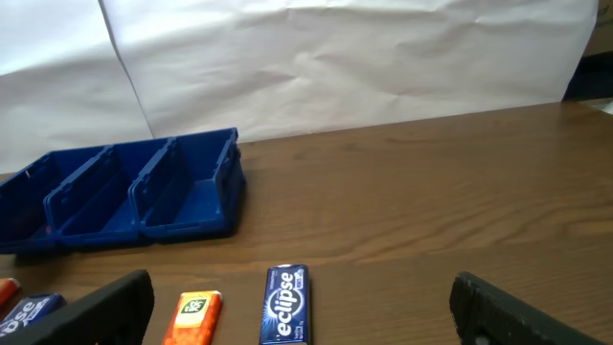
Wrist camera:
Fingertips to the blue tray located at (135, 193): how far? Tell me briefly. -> Something like 31.8 cm.
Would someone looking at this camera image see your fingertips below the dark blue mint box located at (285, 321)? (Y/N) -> N.
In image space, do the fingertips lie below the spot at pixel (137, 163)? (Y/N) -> Y.
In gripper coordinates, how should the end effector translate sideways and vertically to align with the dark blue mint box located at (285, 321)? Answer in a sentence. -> To line the gripper up with the dark blue mint box located at (285, 321) in its own frame, it should move 1.7 cm to the left and 15.0 cm down.
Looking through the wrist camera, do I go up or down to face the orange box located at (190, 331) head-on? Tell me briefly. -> Down, as the camera sees it.
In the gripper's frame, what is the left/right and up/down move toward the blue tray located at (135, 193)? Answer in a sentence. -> In the end effector's frame, pointing the fingers straight at the blue tray located at (135, 193) calls for a shift of 19.6 cm to the left and 11.1 cm down.
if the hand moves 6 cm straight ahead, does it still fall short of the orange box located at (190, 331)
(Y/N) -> Y
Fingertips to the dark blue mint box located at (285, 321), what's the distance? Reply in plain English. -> About 17.7 cm from the dark blue mint box located at (285, 321).
